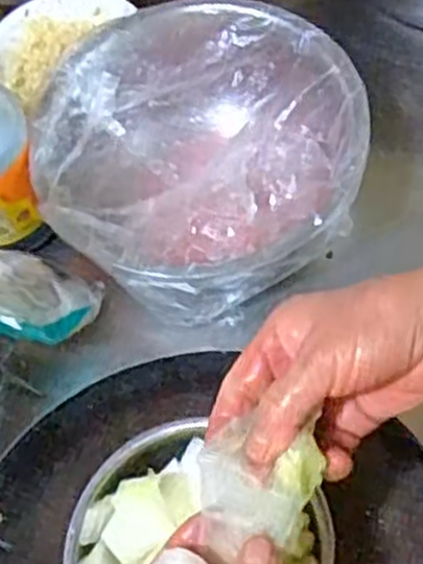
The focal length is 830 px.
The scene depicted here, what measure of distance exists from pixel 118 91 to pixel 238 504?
0.358 metres

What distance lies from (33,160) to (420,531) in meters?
0.354

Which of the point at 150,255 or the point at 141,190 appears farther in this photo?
the point at 141,190

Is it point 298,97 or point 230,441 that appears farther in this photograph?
point 298,97

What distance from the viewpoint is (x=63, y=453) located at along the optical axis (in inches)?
21.81

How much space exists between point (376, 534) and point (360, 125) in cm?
26.7

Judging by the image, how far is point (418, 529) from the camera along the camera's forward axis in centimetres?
50.3

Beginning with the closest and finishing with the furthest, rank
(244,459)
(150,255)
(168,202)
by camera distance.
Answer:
1. (244,459)
2. (150,255)
3. (168,202)

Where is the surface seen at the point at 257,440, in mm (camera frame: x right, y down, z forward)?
(22, 74, 391)

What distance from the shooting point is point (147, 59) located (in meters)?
0.636

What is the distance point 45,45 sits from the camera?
0.740m

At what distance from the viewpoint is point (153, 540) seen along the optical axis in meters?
0.497

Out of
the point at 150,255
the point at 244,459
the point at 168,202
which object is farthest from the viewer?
the point at 168,202

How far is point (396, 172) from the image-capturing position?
25.71 inches

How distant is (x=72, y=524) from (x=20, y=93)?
39.3 cm

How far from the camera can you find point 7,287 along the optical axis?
57.5 centimetres

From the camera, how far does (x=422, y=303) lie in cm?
37.5

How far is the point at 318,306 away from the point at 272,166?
0.201 metres

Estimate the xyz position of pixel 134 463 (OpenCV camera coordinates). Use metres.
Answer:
(-0.046, 0.109, 0.508)

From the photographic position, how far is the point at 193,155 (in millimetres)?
626

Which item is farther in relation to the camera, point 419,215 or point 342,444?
point 419,215

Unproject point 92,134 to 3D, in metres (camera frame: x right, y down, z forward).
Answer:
(-0.087, -0.109, 0.612)

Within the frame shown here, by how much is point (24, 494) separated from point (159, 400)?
103 millimetres
